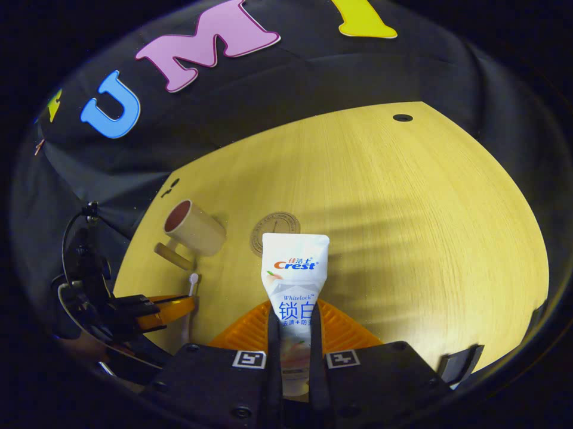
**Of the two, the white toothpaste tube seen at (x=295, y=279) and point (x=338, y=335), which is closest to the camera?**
point (x=338, y=335)

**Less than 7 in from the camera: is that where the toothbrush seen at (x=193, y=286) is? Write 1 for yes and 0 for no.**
0

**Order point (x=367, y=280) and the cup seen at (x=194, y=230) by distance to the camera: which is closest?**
point (x=367, y=280)

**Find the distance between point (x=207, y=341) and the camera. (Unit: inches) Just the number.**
9.1

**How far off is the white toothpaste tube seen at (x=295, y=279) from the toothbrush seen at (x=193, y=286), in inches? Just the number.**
11.1

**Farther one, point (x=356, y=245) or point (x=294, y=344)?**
point (x=356, y=245)

